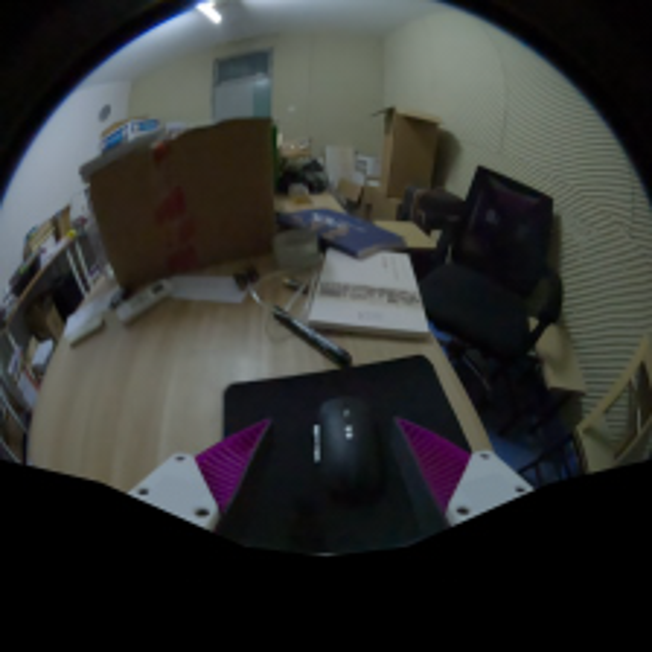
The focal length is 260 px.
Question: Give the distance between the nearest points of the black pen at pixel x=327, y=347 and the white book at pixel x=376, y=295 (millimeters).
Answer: 10

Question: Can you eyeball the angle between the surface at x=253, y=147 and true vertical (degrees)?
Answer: 2

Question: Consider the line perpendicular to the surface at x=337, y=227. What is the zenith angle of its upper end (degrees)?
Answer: 5

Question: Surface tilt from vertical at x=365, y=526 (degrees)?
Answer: 89

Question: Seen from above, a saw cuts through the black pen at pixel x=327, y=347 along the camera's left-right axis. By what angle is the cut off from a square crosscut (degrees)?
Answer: 49

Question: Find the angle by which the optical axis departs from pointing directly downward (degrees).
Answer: 47

